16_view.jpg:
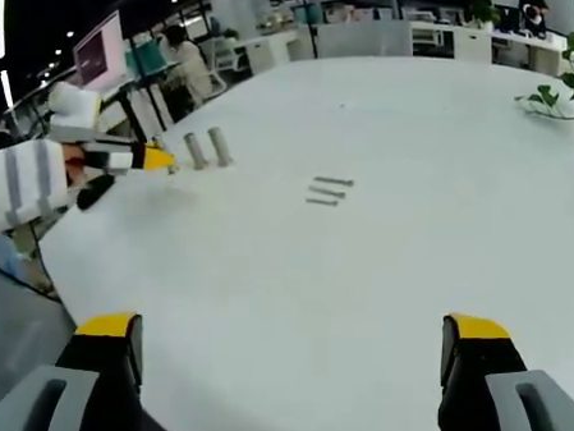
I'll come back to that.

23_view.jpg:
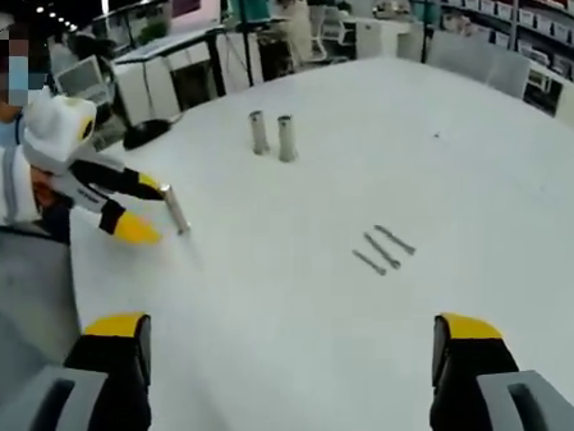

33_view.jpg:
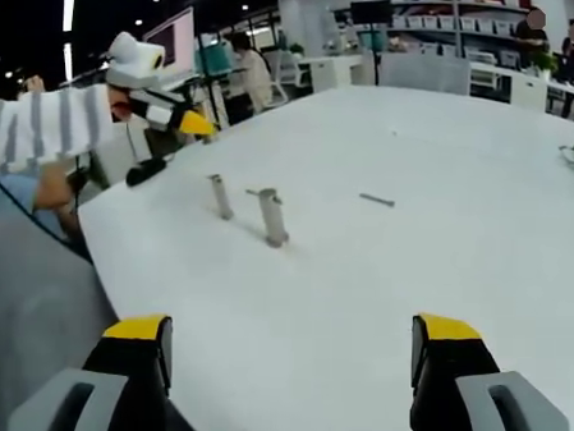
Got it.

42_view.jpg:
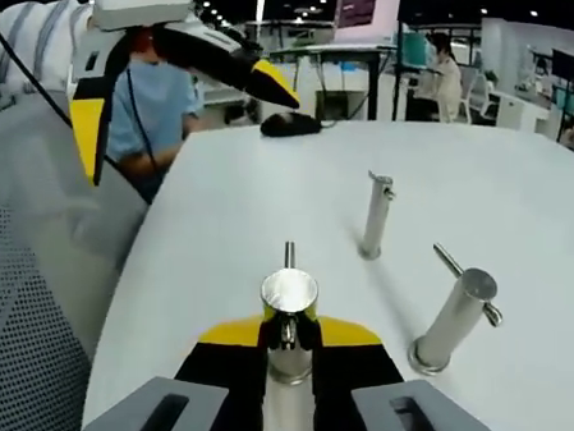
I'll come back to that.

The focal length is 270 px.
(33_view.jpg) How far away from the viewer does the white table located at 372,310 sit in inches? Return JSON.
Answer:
{"answer_in": 8}
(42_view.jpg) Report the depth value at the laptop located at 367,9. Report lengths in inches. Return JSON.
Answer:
{"answer_in": 24}
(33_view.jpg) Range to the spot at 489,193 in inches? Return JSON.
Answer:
{"answer_in": 12}
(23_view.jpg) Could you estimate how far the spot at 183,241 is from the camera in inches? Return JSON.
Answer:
{"answer_in": 11}
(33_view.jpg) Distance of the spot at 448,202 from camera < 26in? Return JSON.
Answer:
{"answer": true}
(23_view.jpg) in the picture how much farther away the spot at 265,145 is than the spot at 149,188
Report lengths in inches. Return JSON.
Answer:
{"answer_in": 4}
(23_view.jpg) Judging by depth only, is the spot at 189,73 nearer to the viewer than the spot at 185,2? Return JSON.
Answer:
{"answer": false}
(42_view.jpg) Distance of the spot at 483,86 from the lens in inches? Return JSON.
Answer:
{"answer_in": 95}
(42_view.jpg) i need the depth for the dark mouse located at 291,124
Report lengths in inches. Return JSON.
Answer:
{"answer_in": 18}
